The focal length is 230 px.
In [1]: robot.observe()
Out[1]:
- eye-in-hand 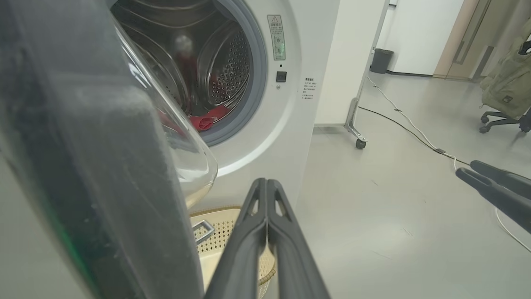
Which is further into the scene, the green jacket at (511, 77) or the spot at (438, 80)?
the spot at (438, 80)
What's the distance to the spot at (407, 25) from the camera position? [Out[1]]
9.1 feet
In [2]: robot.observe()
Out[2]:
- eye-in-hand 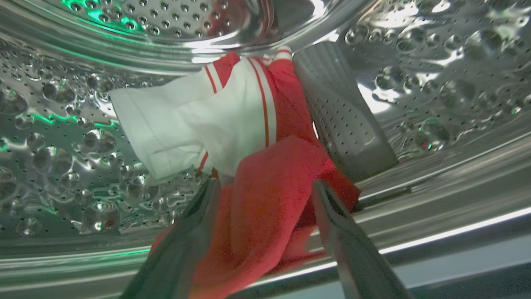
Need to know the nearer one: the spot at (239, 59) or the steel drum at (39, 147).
the steel drum at (39, 147)
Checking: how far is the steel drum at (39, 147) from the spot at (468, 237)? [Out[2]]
1.0 feet
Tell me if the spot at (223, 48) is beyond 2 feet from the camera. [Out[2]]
nope
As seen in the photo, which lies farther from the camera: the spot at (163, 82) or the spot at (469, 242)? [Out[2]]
the spot at (163, 82)
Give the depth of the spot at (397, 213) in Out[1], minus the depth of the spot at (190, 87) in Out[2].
1.8 feet
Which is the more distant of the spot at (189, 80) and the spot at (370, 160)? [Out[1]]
the spot at (370, 160)
